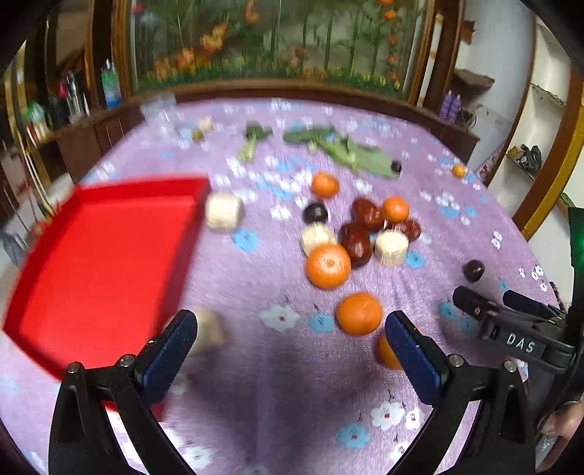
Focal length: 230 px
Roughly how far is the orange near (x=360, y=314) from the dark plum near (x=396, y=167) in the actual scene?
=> 28.7 cm.
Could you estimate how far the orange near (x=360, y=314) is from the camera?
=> 14.6 cm.
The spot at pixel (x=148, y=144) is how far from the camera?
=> 35.6 cm.
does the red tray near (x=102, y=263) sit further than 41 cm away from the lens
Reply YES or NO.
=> NO.
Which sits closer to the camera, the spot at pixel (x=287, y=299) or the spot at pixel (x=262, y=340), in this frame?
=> The spot at pixel (x=262, y=340).
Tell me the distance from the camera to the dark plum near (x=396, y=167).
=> 33.0 cm.
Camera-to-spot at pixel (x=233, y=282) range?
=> 18.1 cm.
